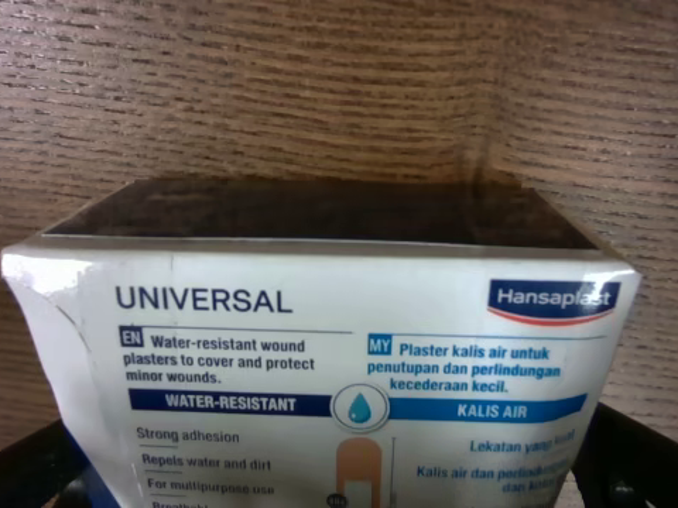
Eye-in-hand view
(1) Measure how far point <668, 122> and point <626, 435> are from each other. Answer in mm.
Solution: about 59 millimetres
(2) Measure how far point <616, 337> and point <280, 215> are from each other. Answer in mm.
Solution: about 50 millimetres
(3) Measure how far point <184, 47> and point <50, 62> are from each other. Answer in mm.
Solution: about 25 millimetres
